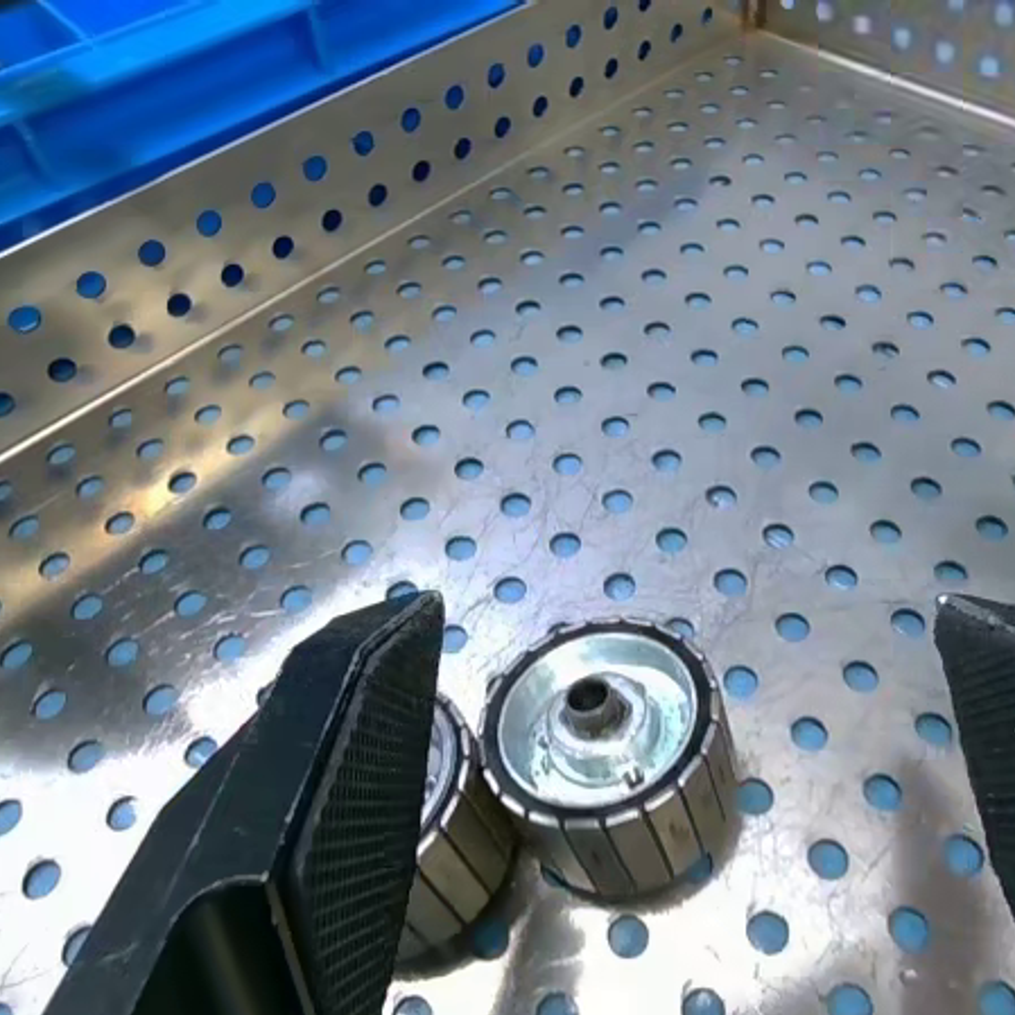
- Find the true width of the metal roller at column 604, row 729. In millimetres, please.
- Just about 34 millimetres.
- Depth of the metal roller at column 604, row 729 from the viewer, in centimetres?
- Its depth is about 13 centimetres.
